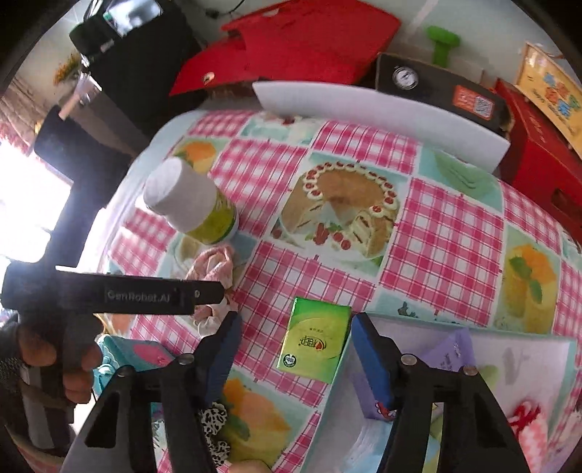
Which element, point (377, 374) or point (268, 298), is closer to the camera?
point (377, 374)

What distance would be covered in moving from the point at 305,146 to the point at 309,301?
18.4 centimetres

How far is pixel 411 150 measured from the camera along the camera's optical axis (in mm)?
211

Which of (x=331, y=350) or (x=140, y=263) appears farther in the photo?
(x=140, y=263)

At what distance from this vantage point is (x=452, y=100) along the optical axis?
0.565 feet

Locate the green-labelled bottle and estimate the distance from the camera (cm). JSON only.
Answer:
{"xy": [193, 200], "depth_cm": 16.6}

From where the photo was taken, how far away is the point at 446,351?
12.7 cm

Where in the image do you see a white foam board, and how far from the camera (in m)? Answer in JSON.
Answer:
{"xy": [364, 106], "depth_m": 0.245}

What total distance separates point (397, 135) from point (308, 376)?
11.24 inches

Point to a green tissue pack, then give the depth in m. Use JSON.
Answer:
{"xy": [313, 338], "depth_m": 0.160}

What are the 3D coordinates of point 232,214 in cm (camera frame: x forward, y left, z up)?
(21.7, 6.3, 4.2)

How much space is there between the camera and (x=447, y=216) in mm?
183

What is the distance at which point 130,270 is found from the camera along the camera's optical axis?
259mm

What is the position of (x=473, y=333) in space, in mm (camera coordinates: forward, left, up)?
(135, -151, -65)

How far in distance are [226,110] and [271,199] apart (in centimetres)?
40.7

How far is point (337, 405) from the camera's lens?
0.508 feet

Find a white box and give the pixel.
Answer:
[515, 376]

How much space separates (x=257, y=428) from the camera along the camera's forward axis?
164mm

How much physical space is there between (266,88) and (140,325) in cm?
40.5

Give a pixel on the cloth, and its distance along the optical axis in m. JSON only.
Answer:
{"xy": [215, 269], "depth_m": 0.200}

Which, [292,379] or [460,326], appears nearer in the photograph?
[460,326]

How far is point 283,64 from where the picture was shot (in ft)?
0.799
